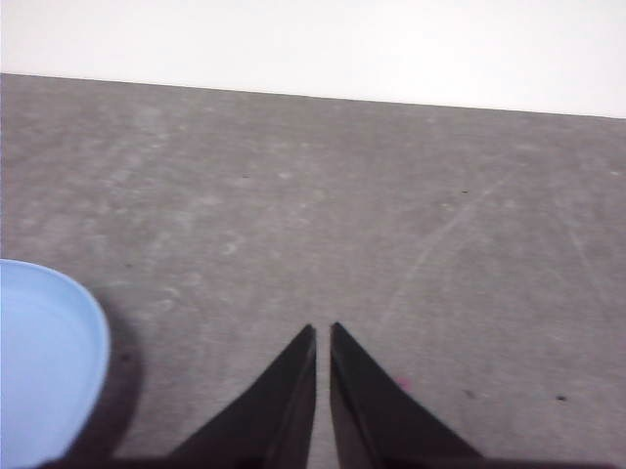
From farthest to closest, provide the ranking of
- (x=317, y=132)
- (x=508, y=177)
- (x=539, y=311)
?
1. (x=317, y=132)
2. (x=508, y=177)
3. (x=539, y=311)

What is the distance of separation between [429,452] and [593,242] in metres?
0.40

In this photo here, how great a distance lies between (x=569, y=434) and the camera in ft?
0.78

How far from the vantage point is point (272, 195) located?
1.391ft

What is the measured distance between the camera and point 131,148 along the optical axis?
48.8 centimetres

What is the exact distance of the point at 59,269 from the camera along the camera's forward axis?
31.7 centimetres

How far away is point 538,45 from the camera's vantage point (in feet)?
2.08

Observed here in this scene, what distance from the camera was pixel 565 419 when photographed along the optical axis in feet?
0.81

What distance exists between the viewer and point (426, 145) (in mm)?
558

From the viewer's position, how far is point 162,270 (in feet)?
1.06

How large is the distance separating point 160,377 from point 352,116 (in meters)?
0.47

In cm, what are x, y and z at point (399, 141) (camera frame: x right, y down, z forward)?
(10.0, -11.7, 56.1)

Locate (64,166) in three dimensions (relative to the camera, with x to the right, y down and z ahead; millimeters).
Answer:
(-256, -67, 442)

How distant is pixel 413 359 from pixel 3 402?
22.5 cm

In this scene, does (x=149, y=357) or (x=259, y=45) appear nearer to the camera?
(x=149, y=357)

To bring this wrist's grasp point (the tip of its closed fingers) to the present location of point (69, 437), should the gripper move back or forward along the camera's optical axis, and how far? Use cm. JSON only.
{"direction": "forward", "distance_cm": 8.4}

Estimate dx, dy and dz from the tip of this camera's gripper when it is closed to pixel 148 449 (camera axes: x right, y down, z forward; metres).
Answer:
(-0.085, 0.076, 0.092)

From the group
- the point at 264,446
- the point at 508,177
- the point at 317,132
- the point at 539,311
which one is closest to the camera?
the point at 264,446

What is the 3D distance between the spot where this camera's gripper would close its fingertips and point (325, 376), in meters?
0.14

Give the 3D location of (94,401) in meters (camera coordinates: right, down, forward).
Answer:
(-0.105, 0.078, 0.206)

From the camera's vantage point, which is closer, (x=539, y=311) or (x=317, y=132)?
(x=539, y=311)

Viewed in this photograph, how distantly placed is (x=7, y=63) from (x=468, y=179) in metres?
0.70

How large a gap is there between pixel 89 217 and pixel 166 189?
7.4cm

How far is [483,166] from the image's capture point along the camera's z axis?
0.52m

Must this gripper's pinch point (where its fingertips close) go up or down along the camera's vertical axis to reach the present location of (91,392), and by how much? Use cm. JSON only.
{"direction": "down", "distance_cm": 4.8}

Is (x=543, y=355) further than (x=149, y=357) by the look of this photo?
Yes

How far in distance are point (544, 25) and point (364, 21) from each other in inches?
9.87
